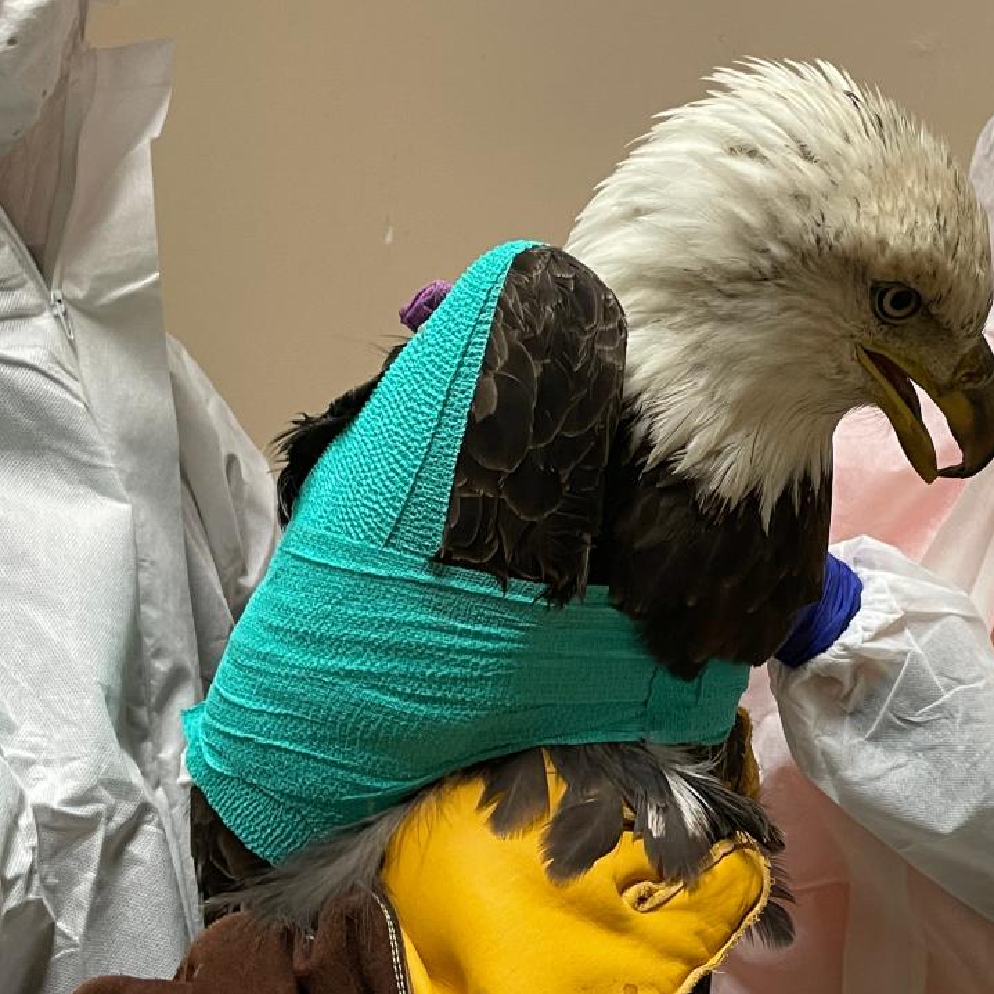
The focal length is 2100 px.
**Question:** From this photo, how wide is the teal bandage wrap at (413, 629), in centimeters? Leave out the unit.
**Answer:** 21.1

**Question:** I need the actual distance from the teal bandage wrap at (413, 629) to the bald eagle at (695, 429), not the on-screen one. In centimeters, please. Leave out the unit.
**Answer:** 15.3

